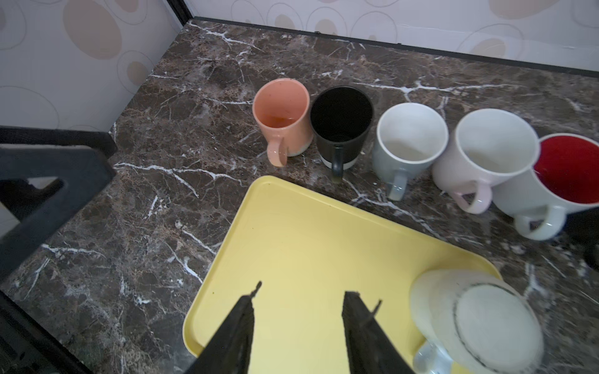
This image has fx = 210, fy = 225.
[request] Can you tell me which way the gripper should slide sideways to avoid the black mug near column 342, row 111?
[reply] left
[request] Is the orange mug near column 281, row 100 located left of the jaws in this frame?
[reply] Yes
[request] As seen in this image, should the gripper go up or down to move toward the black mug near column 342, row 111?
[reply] up
